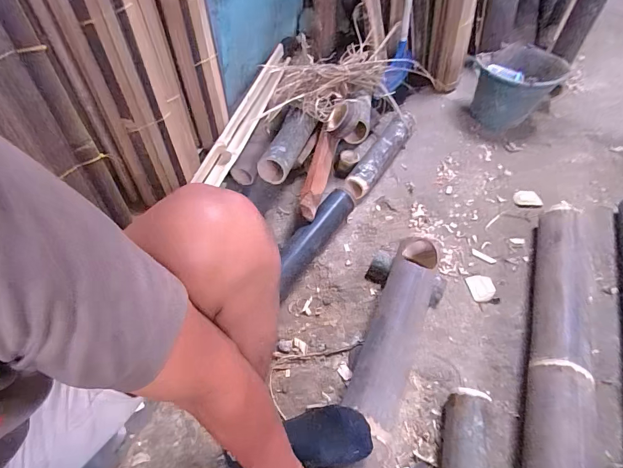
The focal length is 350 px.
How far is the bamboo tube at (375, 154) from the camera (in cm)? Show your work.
Opposite edges: (411, 115), (349, 196)
Actual span ~ 28.2 cm
Apparent span = sqrt((411 - 349)**2 + (196 - 115)**2) = 102 px
Distance = focal length * actual span / apparent span = 350 * 28.2 / 102 = 96.8 cm
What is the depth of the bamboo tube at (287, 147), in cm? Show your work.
Opposite edges: (306, 113), (265, 182)
Actual span ~ 19.3 cm
Apparent span = sqrt((306 - 265)**2 + (182 - 113)**2) = 80 px
Distance = focal length * actual span / apparent span = 350 * 19.3 / 80 = 84.4 cm
